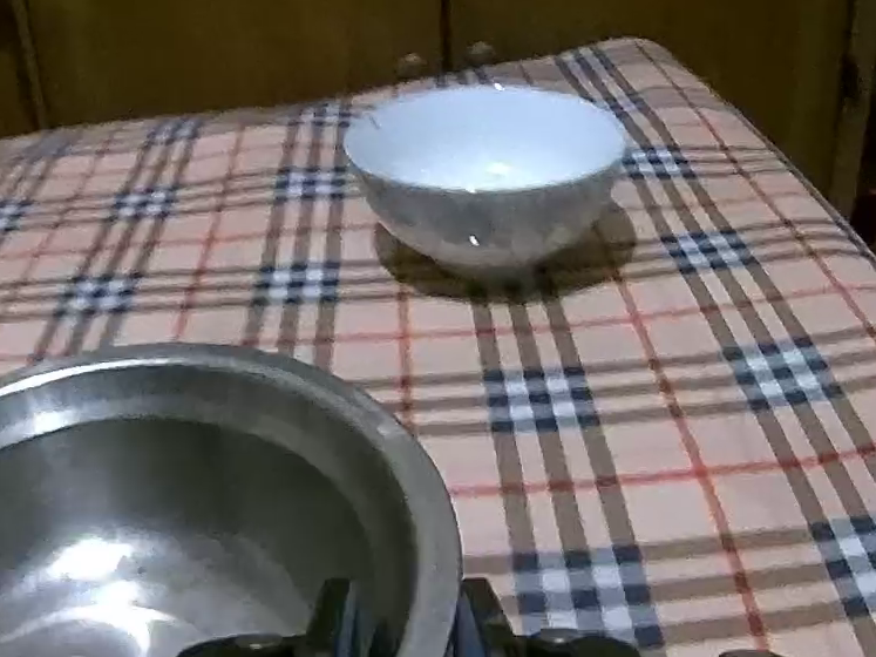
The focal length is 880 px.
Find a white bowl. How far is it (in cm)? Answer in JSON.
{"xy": [530, 148], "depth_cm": 42.9}
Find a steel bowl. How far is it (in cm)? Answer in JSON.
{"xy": [113, 508], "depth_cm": 21.2}
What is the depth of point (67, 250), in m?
0.457
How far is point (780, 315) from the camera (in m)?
0.354
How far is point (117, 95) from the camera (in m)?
0.736
